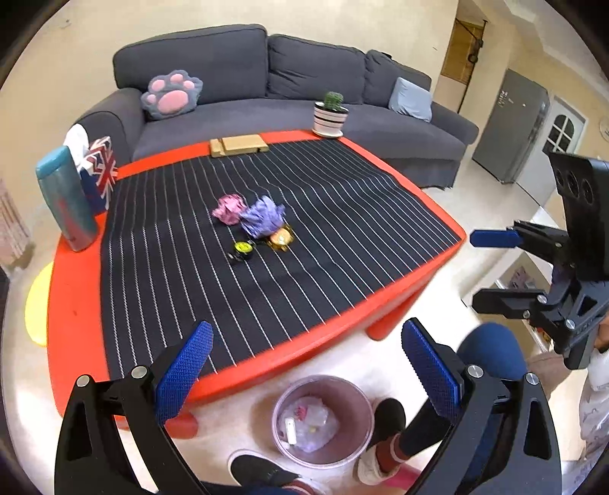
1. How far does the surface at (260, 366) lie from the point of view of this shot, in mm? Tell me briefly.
Maybe 200 mm.
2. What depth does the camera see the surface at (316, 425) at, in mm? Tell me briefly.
That's 506 mm.
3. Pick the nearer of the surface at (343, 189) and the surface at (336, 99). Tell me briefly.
That's the surface at (343, 189).
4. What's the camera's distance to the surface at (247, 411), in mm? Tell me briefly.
About 532 mm.
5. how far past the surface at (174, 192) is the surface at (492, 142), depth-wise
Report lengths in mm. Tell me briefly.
1871 mm, approximately.
